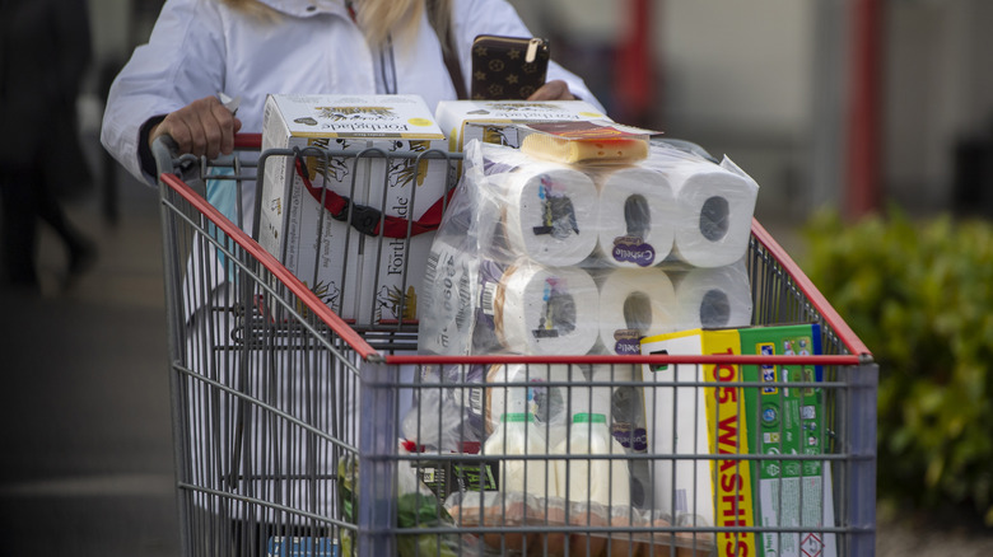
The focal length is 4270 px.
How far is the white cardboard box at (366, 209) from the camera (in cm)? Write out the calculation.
Endpoints: (356, 95), (356, 325)
Real size ~ 29.7 cm
Size in pixels = 325 - 95 = 230 px
Depth = focal length * real size / size in pixels = 4270 * 29.7 / 230 = 551.4 cm
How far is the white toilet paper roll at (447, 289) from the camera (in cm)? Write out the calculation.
Endpoints: (444, 238), (438, 355)
Real size ~ 15.0 cm
Size in pixels = sqrt((444 - 438)**2 + (355 - 238)**2) = 117 px
Depth = focal length * real size / size in pixels = 4270 * 15.0 / 117 = 547.4 cm
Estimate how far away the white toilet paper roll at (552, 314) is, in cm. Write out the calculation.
Endpoints: (493, 309), (599, 309)
Real size ~ 13.2 cm
Size in pixels = 599 - 493 = 106 px
Depth = focal length * real size / size in pixels = 4270 * 13.2 / 106 = 531.7 cm
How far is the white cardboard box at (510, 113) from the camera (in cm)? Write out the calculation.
Endpoints: (439, 127), (607, 116)
Real size ~ 21.9 cm
Size in pixels = sqrt((607 - 439)**2 + (127 - 116)**2) = 168 px
Depth = focal length * real size / size in pixels = 4270 * 21.9 / 168 = 556.6 cm
